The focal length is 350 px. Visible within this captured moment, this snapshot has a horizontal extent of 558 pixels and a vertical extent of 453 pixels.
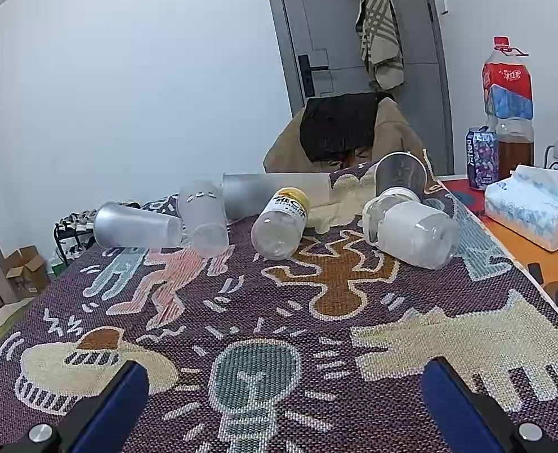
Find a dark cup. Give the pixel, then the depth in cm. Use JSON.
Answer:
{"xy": [402, 174], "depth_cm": 46.5}

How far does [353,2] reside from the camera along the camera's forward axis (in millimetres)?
1551

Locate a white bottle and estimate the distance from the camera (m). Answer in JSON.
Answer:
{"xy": [416, 233], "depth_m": 0.342}

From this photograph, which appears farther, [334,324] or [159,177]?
[159,177]

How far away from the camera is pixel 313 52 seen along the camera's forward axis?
1.681 metres

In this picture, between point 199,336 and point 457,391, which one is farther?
point 199,336

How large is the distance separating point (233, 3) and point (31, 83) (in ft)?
4.727

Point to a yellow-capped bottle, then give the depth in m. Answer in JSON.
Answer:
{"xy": [281, 225], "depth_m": 0.431}

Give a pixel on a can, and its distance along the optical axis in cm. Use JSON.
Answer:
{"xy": [481, 155], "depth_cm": 53.0}

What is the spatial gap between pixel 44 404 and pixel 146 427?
0.444ft

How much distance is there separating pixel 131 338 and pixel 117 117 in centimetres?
191.0

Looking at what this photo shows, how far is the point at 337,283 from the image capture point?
1.207 feet

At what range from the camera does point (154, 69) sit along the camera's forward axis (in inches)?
69.17

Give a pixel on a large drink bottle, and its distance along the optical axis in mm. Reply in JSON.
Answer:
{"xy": [507, 112], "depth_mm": 512}

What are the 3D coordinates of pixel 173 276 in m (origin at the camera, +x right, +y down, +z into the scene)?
(-0.146, 0.067, 0.457)

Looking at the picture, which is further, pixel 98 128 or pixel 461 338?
pixel 98 128

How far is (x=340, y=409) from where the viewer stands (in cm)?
21.6

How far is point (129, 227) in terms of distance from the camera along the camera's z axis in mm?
552

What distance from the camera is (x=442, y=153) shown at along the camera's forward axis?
1830 millimetres

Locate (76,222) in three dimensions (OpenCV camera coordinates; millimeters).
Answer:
(-1285, -53, 1938)

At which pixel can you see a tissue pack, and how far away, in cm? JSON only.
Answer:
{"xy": [535, 211], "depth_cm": 35.1}

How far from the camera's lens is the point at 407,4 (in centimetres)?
151.0

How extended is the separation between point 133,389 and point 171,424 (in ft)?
0.558
